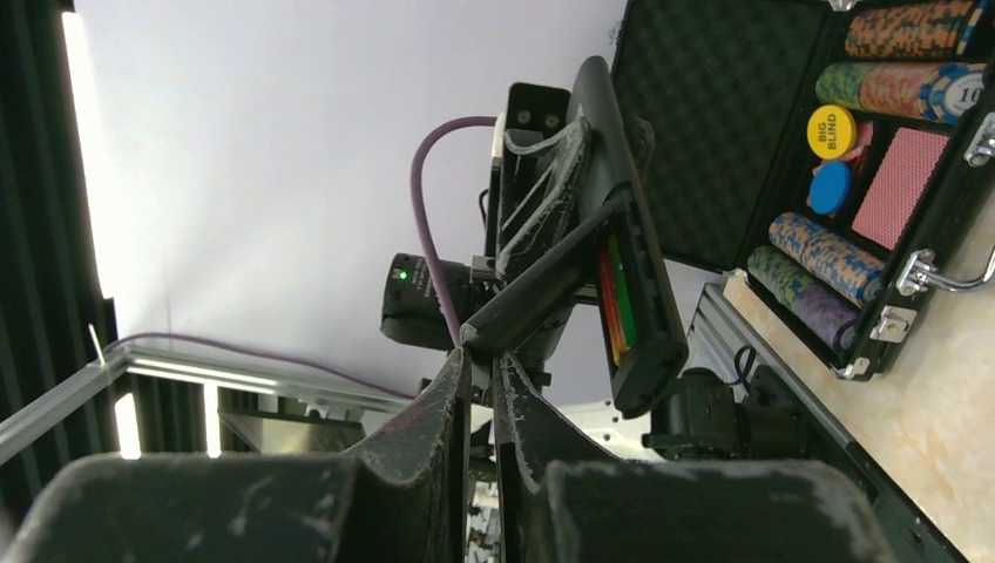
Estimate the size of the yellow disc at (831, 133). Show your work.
True size ≈ 5.0 cm
Edges: (831, 104), (831, 158)
Size in the image = 158 - 104 = 54 px
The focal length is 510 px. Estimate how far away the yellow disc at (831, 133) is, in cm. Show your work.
Distance from the camera = focal length × true size / size in the image = 510 × 5.0 / 54 = 47.2 cm
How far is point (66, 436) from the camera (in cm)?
240.2
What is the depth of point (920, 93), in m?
0.36
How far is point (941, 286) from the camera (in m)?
0.35
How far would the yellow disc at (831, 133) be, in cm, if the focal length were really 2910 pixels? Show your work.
Distance from the camera = focal length × true size / size in the image = 2910 × 5.0 / 54 = 269.4 cm
